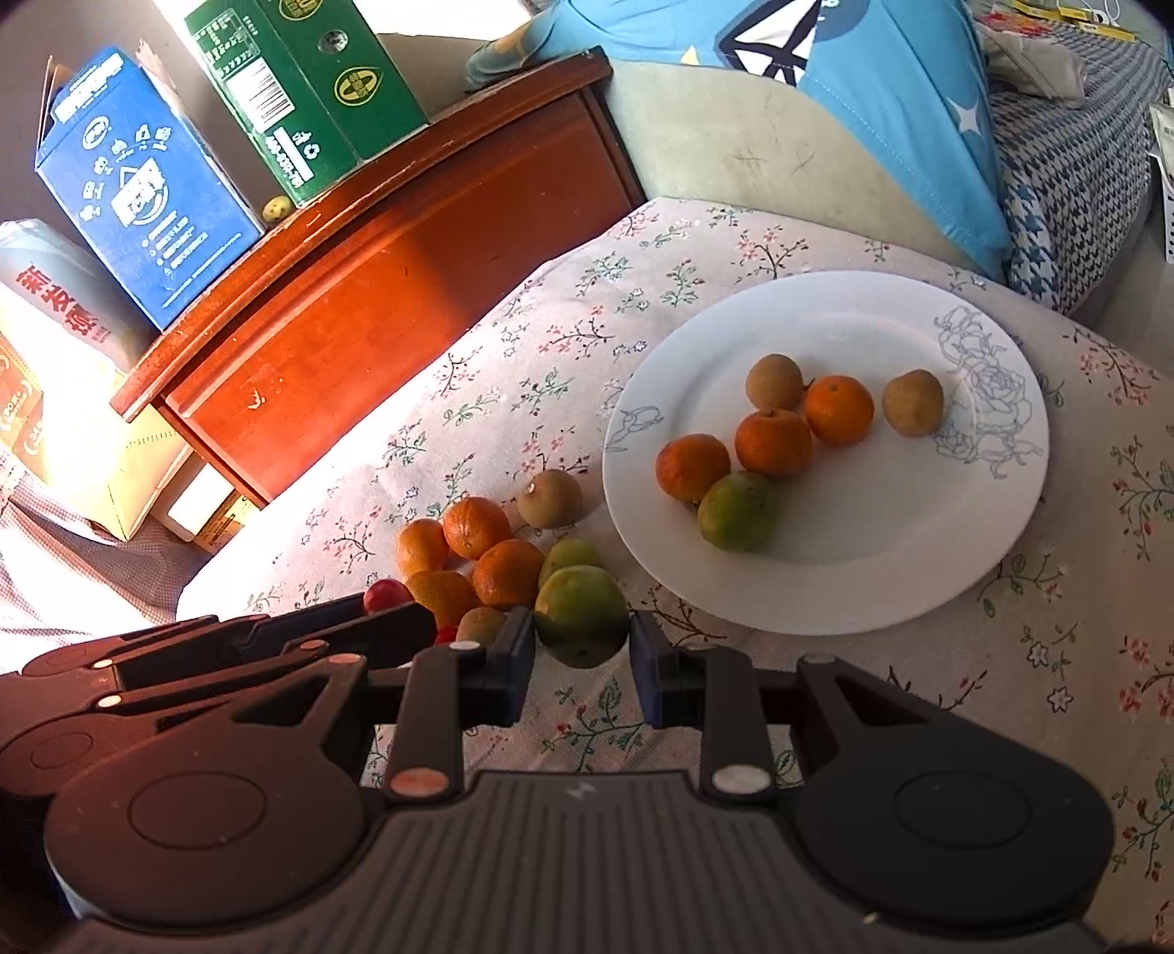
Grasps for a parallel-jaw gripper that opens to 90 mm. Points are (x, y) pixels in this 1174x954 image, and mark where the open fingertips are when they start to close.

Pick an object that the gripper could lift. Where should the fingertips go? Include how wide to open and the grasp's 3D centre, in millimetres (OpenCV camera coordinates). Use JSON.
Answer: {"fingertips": [[519, 567], [590, 457]], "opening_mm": 67, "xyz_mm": [-11, 8, 264]}

